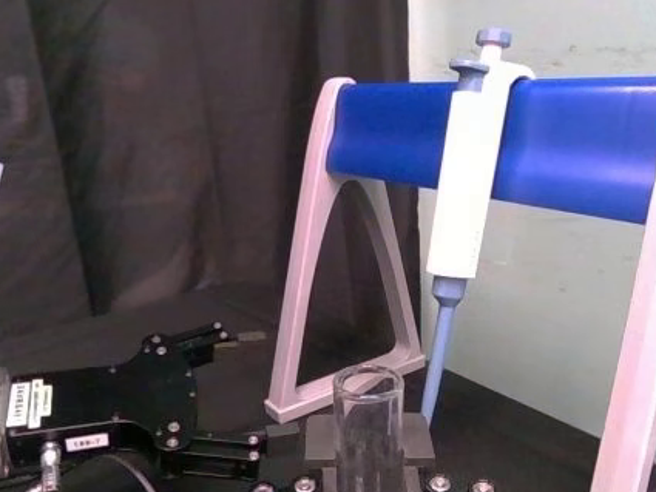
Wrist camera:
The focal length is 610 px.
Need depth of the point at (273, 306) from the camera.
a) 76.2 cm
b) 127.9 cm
a

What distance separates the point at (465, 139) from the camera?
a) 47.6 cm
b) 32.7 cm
b

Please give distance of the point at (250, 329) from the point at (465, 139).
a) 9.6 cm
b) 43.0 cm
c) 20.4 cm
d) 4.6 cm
b

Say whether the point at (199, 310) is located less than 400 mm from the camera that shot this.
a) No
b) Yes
a

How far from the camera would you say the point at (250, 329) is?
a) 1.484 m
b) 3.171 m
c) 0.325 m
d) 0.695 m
d

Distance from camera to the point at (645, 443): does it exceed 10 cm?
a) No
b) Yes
b

